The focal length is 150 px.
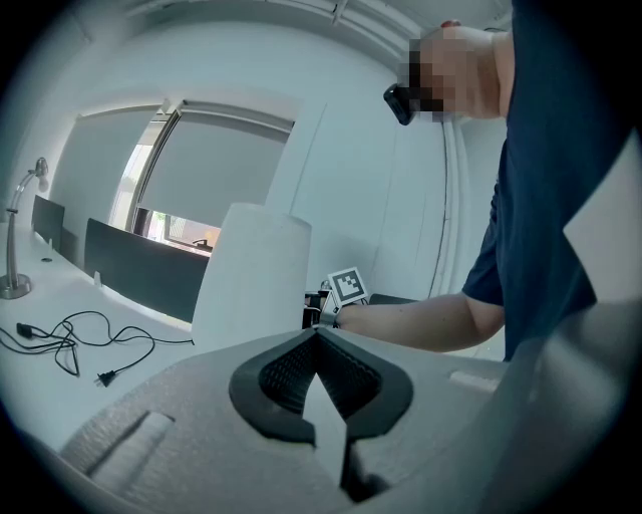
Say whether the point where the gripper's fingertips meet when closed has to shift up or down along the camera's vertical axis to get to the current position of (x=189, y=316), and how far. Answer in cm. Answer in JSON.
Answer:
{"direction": "down", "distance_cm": 15.2}

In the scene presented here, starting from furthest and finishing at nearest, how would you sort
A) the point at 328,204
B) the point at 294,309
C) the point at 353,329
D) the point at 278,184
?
the point at 328,204 > the point at 278,184 > the point at 353,329 > the point at 294,309

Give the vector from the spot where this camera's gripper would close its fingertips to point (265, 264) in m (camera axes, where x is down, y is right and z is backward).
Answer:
(-0.043, -0.070, -0.057)

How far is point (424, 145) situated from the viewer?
0.789 metres

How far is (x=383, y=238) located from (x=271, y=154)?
0.732m

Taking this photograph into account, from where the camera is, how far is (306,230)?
0.195 m

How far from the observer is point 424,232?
79.7 centimetres

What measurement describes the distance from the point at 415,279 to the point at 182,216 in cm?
132.1

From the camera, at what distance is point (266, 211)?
6.56 inches

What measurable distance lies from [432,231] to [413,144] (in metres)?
0.581

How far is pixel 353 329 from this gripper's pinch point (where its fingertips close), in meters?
0.182

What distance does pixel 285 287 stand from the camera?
0.179 m

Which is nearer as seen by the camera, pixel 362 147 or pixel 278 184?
pixel 278 184

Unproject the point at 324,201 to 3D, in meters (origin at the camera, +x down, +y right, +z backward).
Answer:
(-0.222, 0.018, -0.598)

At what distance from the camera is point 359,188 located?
0.645 meters

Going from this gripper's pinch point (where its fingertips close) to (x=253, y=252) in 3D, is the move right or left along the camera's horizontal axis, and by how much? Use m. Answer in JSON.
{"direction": "left", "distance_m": 0.083}

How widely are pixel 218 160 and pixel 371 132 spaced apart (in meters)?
0.825

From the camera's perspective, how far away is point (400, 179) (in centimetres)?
71.9

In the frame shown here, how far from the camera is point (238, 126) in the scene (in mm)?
629

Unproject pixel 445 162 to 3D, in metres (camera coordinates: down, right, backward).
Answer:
(-0.733, 0.987, -0.870)

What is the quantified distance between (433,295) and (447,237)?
0.393 m

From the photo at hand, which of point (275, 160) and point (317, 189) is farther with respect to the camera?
point (275, 160)

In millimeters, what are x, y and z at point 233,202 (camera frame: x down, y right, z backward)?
(-265, -432, -672)

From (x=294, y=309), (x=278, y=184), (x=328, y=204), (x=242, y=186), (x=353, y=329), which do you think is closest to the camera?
(x=294, y=309)

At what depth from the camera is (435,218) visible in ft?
2.723

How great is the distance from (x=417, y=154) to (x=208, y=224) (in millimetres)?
1286

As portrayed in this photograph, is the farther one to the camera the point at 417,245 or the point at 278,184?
the point at 417,245
